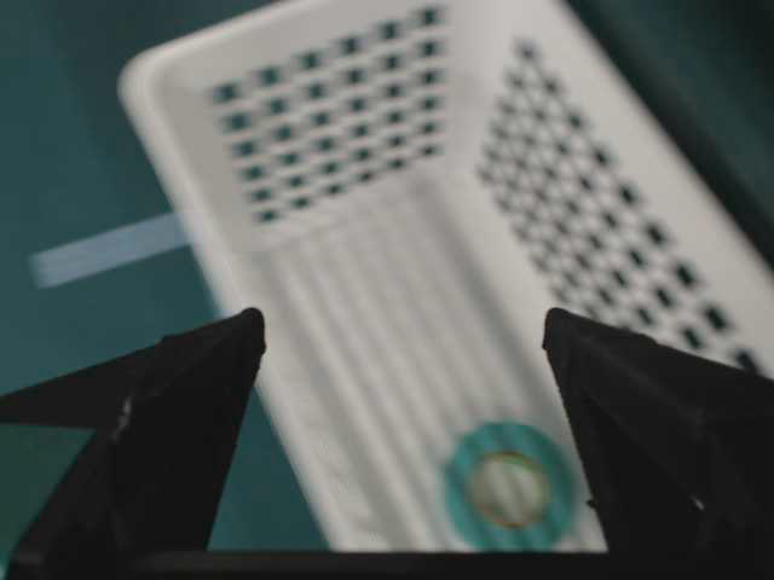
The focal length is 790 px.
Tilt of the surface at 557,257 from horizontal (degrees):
84
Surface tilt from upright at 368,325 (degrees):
86
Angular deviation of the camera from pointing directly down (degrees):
22
